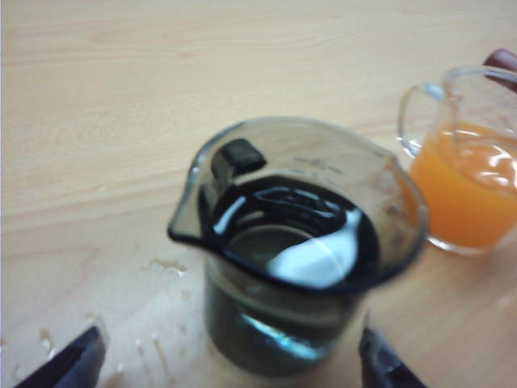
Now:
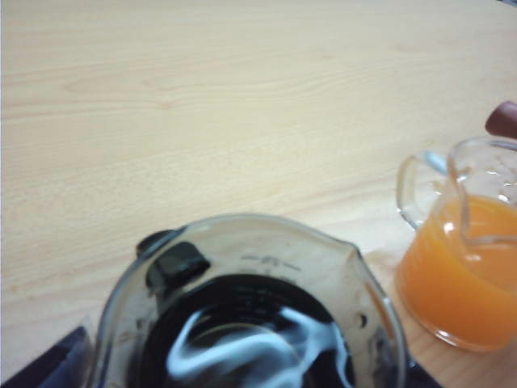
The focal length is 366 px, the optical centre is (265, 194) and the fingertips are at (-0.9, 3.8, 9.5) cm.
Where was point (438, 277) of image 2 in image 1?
[433, 187]
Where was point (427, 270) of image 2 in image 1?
[424, 182]
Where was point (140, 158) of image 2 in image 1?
[164, 98]
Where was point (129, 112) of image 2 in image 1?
[152, 60]
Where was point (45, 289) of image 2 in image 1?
[93, 196]
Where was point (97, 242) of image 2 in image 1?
[133, 163]
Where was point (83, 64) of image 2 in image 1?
[106, 18]
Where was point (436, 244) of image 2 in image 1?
[432, 157]
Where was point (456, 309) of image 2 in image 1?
[449, 215]
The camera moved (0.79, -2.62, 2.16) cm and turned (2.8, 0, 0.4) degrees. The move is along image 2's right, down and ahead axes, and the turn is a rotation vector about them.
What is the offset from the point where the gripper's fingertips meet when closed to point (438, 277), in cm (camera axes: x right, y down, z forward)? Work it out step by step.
Same point in image 1: (433, 187)
Lens distortion: small
Corrected for the turn = (433, 187) rotated by (-2.8, 0, -0.4) degrees = (433, 204)
Shift in y = 204 - 277 = -73 px
Pixels from centre = 204 - 194 = 10 px
Depth = (focal length * move down - pixels from centre * move ahead) / shift = (366 * (-2.62) - 10 * 2.16) / (-73) = (-958.92 - 21.6) / (-73) = -980.52 / (-73) = 13.4 cm
Right of the camera = (x - centre x) * depth / focal length = (438 - 265) * 13.4 / 366 = 6.3 cm
Down from the camera = (y - centre y) * depth / focal length = (277 - 194) * 13.4 / 366 = 3.0 cm
Offset = (right, down, depth) - fingertips = (6.3, 3.0, 13.4) - (-0.9, 3.8, 9.5) = (7.2, -0.8, 3.9) cm
Between the fingers? no
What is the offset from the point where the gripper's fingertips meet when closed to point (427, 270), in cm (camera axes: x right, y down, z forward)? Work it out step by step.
Same point in image 1: (424, 182)
Lens distortion: small
Corrected for the turn = (424, 182) rotated by (-2.8, 0, -0.4) degrees = (424, 199)
Shift in y = 199 - 270 = -71 px
Pixels from centre = 199 - 194 = 5 px
Depth = (focal length * move down - pixels from centre * move ahead) / shift = (366 * (-2.62) - 5 * 2.16) / (-71) = (-958.92 - 10.8) / (-71) = -969.72 / (-71) = 13.7 cm
Right of the camera = (x - centre x) * depth / focal length = (427 - 265) * 13.7 / 366 = 6.1 cm
Down from the camera = (y - centre y) * depth / focal length = (270 - 194) * 13.7 / 366 = 2.8 cm
Offset = (right, down, depth) - fingertips = (6.1, 2.8, 13.7) - (-0.9, 3.8, 9.5) = (7.0, -1.0, 4.2) cm
Between the fingers? no
